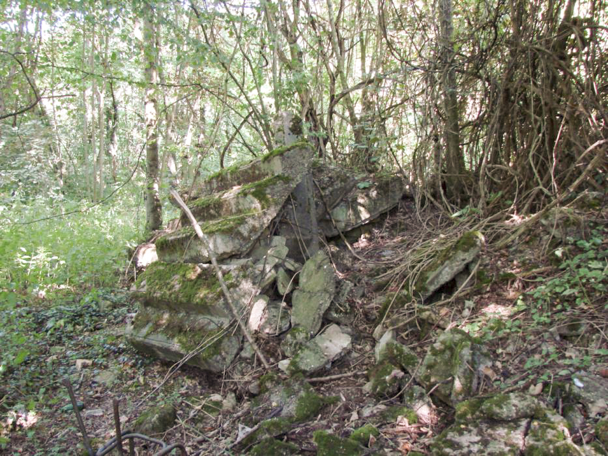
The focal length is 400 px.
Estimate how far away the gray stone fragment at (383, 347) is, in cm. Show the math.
Opposite edges: (394, 331), (374, 358)
Actual size: about 28.1 cm
Size in pixels = sqrt((394 - 374)^2 + (358 - 331)^2) = 34 px
Distance from the camera = focal length * actual size / size in pixels = 400 * 28.1 / 34 = 330.6 cm
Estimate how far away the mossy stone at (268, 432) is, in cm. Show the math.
Opposite edges: (238, 440), (291, 423)
Actual size: about 37.3 cm
Size in pixels = sqrt((291 - 238)^2 + (440 - 423)^2) = 56 px
Distance from the camera = focal length * actual size / size in pixels = 400 * 37.3 / 56 = 266.4 cm
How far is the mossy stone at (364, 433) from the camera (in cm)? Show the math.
Opposite edges: (372, 424), (356, 442)
Actual size: about 14.4 cm
Size in pixels = sqrt((372 - 356)^2 + (442 - 424)^2) = 24 px
Distance from the camera = focal length * actual size / size in pixels = 400 * 14.4 / 24 = 240.0 cm
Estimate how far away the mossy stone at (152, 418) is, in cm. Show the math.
Opposite edges: (133, 424), (176, 417)
Actual size: about 32.4 cm
Size in pixels = sqrt((176 - 133)^2 + (424 - 417)^2) = 44 px
Distance from the camera = focal length * actual size / size in pixels = 400 * 32.4 / 44 = 294.5 cm
